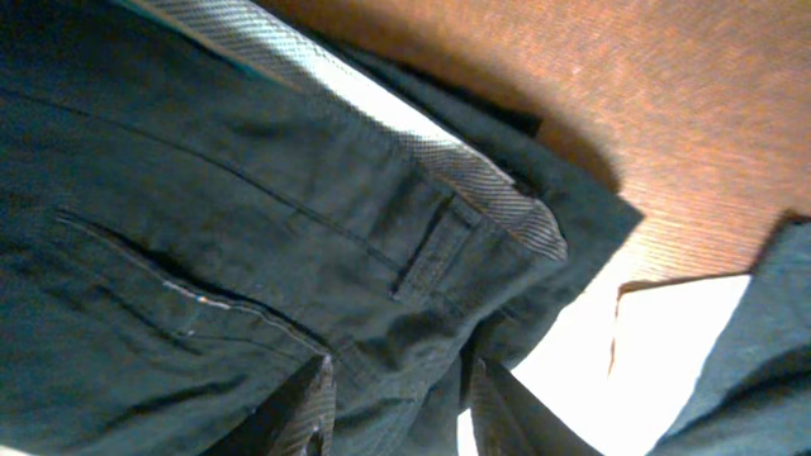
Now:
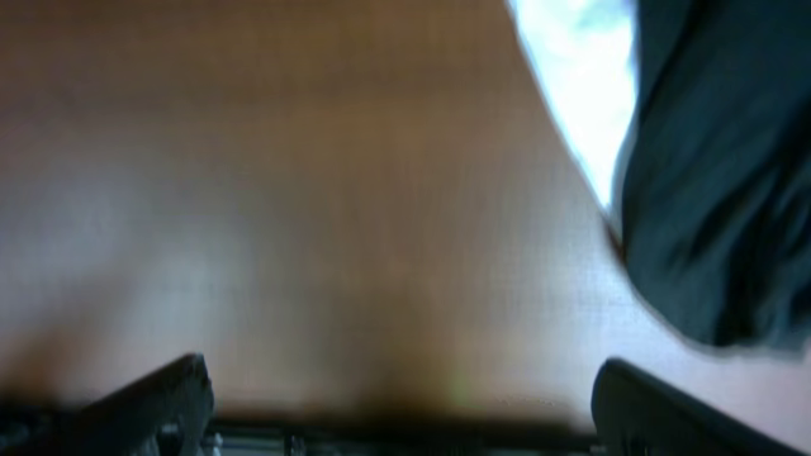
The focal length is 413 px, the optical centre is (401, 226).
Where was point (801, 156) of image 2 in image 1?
out of view
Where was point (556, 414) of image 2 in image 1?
out of view
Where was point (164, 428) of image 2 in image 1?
on the gripper
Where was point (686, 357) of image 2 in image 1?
out of view
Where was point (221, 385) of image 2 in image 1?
out of view
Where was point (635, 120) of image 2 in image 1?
[661, 438]
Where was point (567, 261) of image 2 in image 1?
out of view
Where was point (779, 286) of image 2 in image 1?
out of view
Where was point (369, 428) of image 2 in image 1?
out of view
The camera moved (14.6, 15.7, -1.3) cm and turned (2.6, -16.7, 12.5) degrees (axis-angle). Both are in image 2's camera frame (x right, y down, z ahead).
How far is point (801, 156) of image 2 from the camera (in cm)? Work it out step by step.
In image 1: out of view, so can't triangulate
Depth ≈ 18.8 cm
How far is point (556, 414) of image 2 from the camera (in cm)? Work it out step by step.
In image 1: out of view, so can't triangulate
Depth ≈ 30.9 cm
